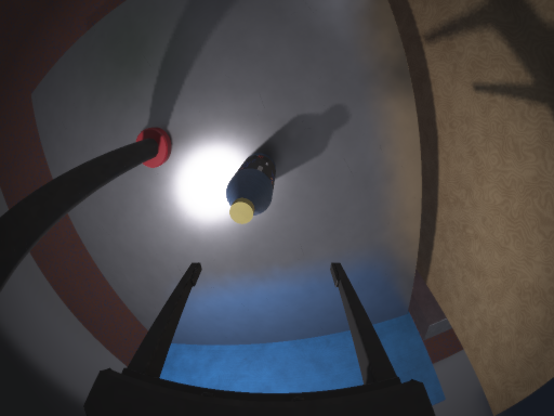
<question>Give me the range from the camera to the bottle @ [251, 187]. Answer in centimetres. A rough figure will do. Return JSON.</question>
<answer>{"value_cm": 29}</answer>
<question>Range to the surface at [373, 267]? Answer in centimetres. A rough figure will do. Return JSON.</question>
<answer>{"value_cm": 55}</answer>
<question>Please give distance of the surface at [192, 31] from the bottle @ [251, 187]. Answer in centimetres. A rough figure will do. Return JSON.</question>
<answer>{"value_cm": 36}</answer>
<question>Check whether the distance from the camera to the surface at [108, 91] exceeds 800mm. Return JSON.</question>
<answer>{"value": false}</answer>
